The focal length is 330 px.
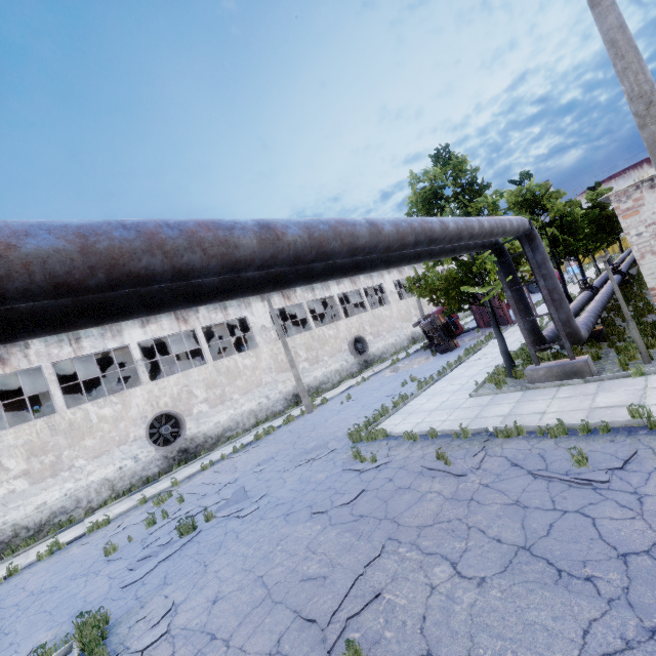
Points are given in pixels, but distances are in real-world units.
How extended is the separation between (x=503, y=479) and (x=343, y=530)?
343 cm

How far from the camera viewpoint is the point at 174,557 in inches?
338

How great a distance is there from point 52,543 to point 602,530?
18190 mm

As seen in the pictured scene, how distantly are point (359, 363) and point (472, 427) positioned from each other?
22422 millimetres

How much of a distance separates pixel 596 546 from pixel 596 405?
4.89 meters

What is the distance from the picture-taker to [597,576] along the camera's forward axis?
3971 millimetres

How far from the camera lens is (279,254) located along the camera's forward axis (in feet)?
11.8

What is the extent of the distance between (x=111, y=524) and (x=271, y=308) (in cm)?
1333

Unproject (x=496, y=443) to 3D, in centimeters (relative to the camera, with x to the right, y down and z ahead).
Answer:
(417, 285, 811)

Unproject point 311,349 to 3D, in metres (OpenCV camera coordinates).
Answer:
(-1.46, 1.81, 28.33)

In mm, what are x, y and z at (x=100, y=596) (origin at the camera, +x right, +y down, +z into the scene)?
(-5565, 6569, 8039)

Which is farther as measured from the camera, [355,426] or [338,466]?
[355,426]

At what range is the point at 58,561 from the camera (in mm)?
11594

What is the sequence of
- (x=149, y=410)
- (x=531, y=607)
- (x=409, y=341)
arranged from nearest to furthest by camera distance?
(x=531, y=607) < (x=149, y=410) < (x=409, y=341)

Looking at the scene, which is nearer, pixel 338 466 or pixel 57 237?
pixel 57 237

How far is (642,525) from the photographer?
4.42 m

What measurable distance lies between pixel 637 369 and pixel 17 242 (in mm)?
12244

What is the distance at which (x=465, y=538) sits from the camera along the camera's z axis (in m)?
5.38

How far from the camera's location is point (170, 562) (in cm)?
840

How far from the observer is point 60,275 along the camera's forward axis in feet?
7.49

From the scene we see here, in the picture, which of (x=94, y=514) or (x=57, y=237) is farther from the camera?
(x=94, y=514)

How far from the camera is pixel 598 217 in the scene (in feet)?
88.1

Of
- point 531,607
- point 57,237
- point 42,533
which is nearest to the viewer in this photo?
point 57,237
